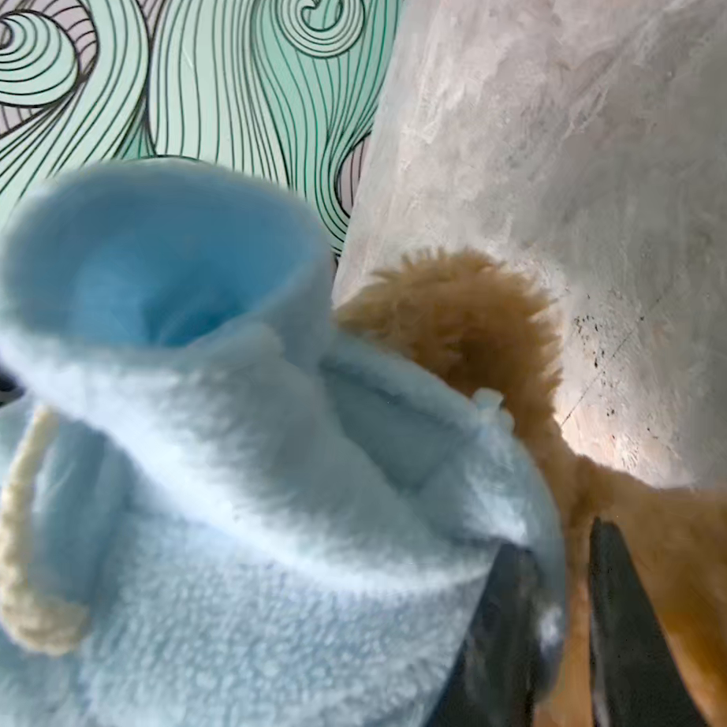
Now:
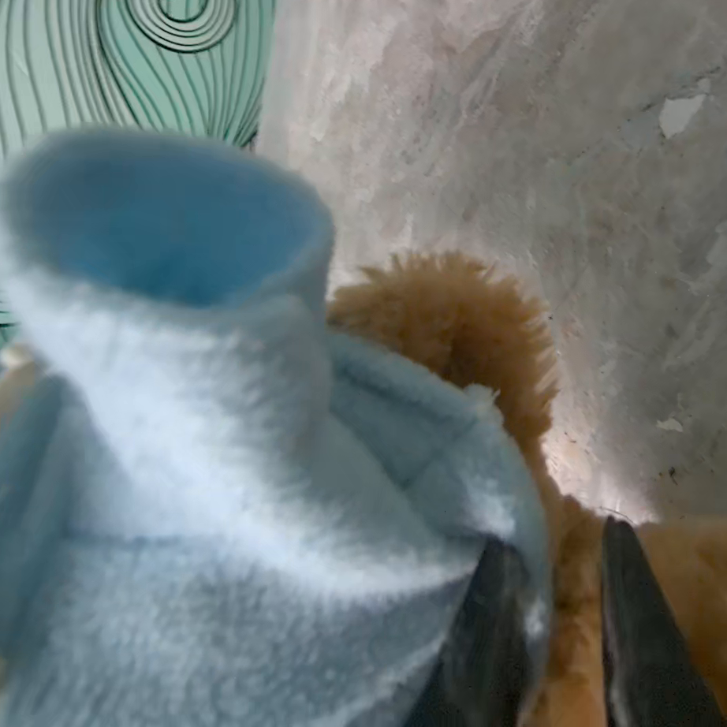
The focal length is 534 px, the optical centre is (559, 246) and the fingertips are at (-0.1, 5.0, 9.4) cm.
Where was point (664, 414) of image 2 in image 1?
out of view
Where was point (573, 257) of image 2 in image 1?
[669, 263]
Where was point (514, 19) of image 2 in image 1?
[628, 40]
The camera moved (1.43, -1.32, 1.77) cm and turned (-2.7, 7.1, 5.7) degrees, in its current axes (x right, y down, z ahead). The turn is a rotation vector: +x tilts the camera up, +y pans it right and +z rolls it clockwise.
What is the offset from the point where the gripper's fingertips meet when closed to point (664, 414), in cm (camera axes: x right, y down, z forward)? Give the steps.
Match in image 1: out of view, so can't triangulate
Depth by eye ≈ 20.5 cm
Right of the camera ≈ 4.0 cm
Down from the camera ≈ 6.0 cm
From the fingertips = (right, down, depth) - fingertips = (4.0, 6.0, 20.5) - (-0.1, 5.0, 9.4) = (4.1, 1.0, 11.1) cm
Between the fingers? no
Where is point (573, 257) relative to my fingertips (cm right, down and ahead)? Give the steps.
Match in image 1: (669, 263)
Lens distortion: small
Corrected for the turn = (669, 263) rotated by (2.7, -7.1, -5.7) degrees = (601, 230)
Shift in x = 601 - 573 = 28 px
Pixels from centre = 601 - 559 = 42 px
Depth = (focal length · move right - pixels from centre · move ahead) / shift = (534 · 1.43 - 42 · 1.77) / 28 = (763.62 - 74.34) / 28 = 689.28 / 28 = 24.6 cm
Right of the camera = (x - centre x) · depth / focal length = (573 - 559) · 24.6 / 534 = 0.6 cm
Down from the camera = (y - centre y) · depth / focal length = (257 - 246) · 24.6 / 534 = 0.5 cm
From the fingertips = (right, down, depth) - fingertips = (0.6, 0.5, 24.6) - (-0.1, 5.0, 9.4) = (0.7, -4.5, 15.2) cm
Between the fingers? no
